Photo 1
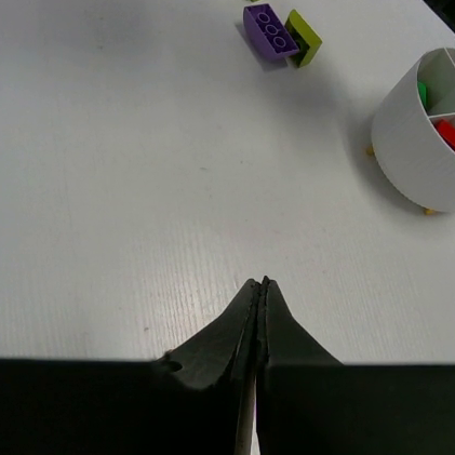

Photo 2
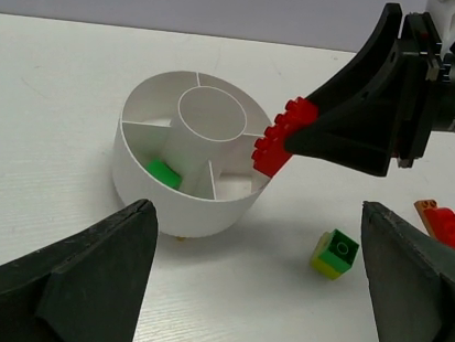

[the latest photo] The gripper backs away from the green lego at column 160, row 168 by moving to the right.
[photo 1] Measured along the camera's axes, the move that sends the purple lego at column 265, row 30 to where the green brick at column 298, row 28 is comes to 3.4 cm to the right, 0.4 cm up and 0.4 cm forward.
